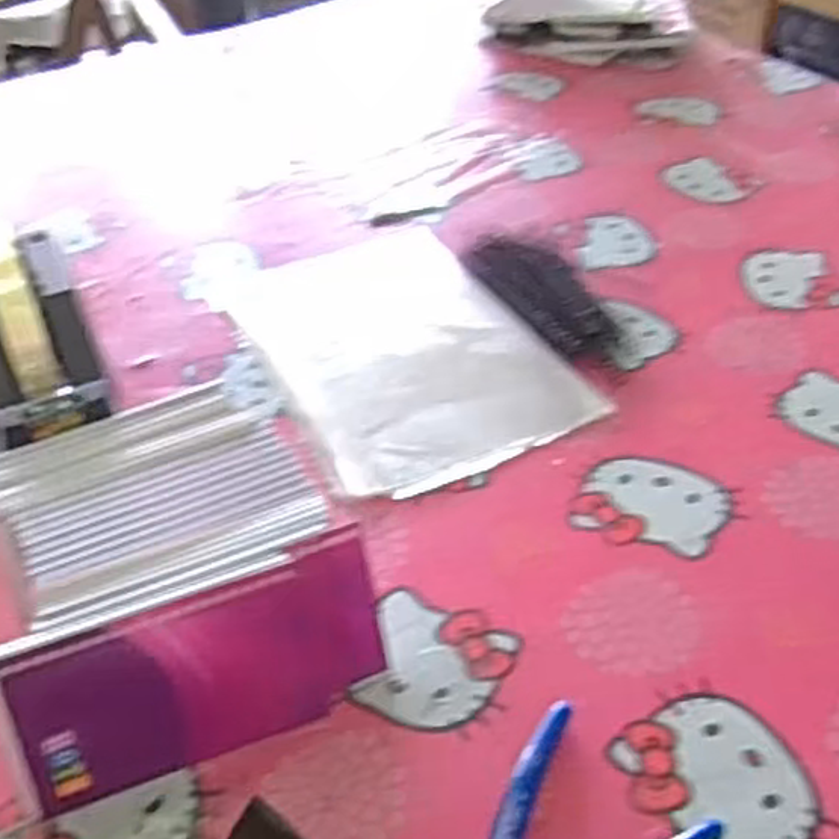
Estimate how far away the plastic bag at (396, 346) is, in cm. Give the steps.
Opposite edges: (225, 299), (611, 412)
Real size ~ 27.2 cm
Size in pixels = sqrt((611 - 225)**2 + (412 - 299)**2) = 402 px
Focal length ~ 1040 px
Distance from the camera = focal length * real size / size in pixels = 1040 * 27.2 / 402 = 70.4 cm
